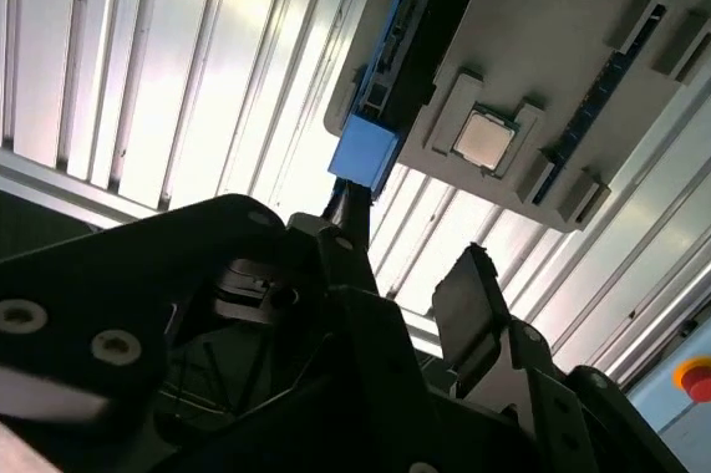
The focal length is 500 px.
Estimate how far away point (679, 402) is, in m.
0.43
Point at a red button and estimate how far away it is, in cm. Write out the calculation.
Position in the image: (699, 379)
Endpoints: (691, 359), (705, 402)
Apparent size = sqrt((705 - 691)^2 + (402 - 359)^2) = 45 px
Actual size: about 3.5 cm
Depth = focal length * actual size / apparent size = 500 * 3.5 / 45 = 38.9 cm
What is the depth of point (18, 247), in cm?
139.3
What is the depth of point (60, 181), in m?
0.38
